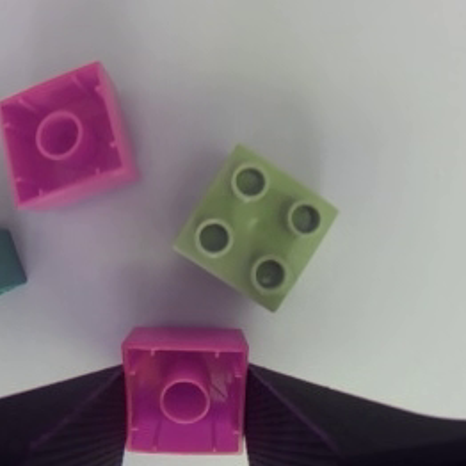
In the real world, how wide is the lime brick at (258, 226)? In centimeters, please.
Best guess: 3.1 centimeters.
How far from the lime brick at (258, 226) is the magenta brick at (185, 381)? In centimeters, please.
Close to 4.1 centimeters.
